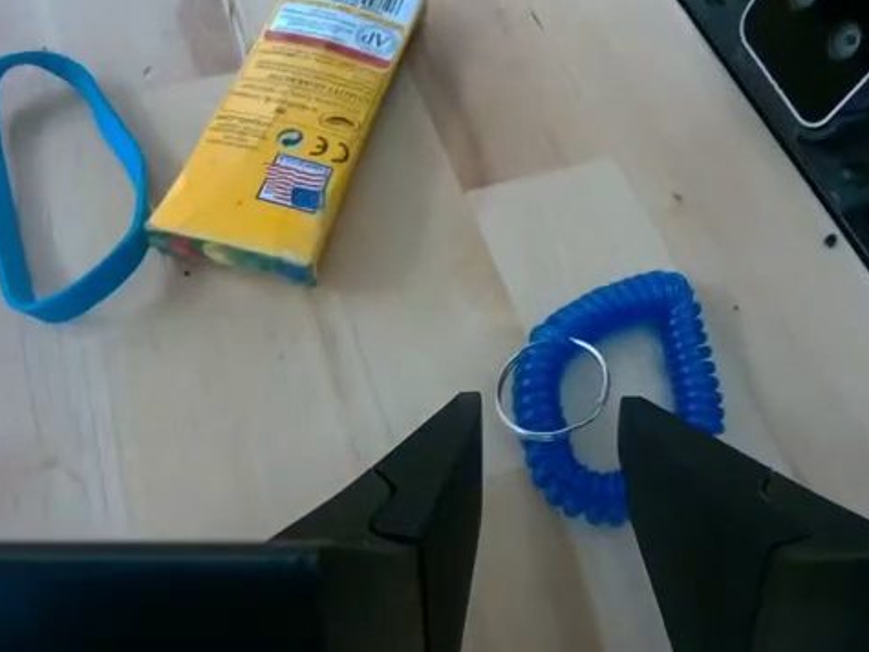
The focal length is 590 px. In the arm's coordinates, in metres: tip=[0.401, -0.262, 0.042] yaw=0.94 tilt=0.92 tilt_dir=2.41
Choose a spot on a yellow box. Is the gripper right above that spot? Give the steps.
Yellow box: pixel (302, 129)
Spot straight below the gripper: (538, 451)
Error right in the image ≈ -0.057 m
Error up in the image ≈ 0.070 m
Image right, in the arm's axes = (cos(yaw), sin(yaw)) = (cos(0.94), sin(0.94)) = (0.590, 0.808)
Image up, in the arm's axes = (-sin(yaw), cos(yaw)) = (-0.808, 0.590)
Move = error right × image right + error up × image up = -0.057 × (0.590, 0.808) + 0.070 × (-0.808, 0.590) = (-0.090, -0.005) m
New position = tip + move = (0.401, -0.262) + (-0.090, -0.005) = (0.311, -0.267) m
Length of the move = √((-0.090)² + (-0.005)²) = 0.090 m
Lined up (within 0.02 m)? 0.090 ≥ 0.02, so no
